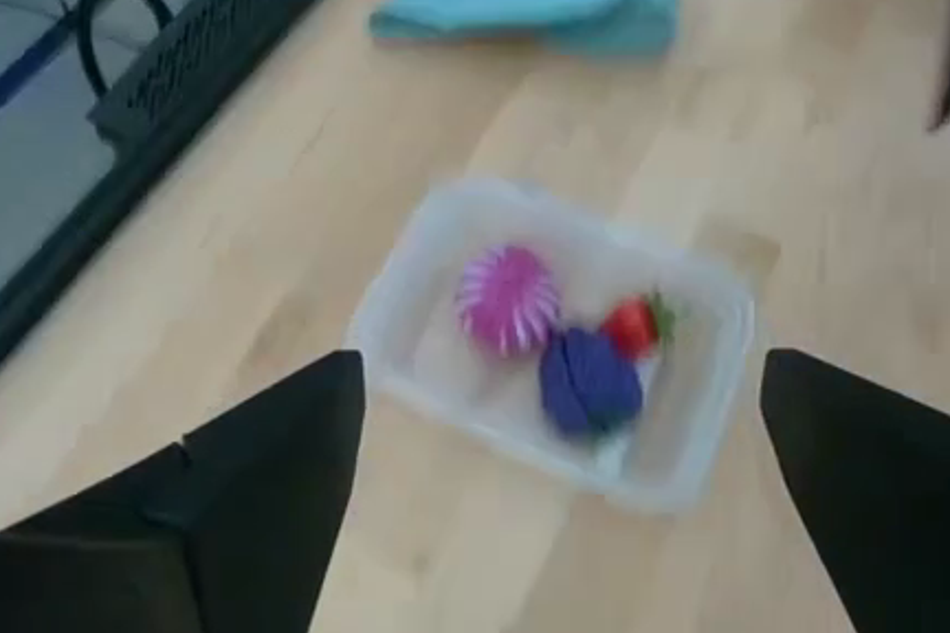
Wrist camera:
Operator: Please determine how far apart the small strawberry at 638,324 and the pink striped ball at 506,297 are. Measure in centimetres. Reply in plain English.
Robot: Straight-line distance, the small strawberry at 638,324 to the pink striped ball at 506,297: 6.8cm.
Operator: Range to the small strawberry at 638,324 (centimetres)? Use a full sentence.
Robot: The small strawberry at 638,324 is at a depth of 35.8cm.
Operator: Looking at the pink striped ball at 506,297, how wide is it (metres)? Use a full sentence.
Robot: The breadth of the pink striped ball at 506,297 is about 0.050m.
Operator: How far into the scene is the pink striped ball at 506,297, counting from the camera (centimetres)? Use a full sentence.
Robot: Looking through the camera, the pink striped ball at 506,297 is about 35.2cm away.
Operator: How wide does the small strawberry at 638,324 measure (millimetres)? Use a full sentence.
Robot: Edge to edge, the small strawberry at 638,324 spans 32mm.
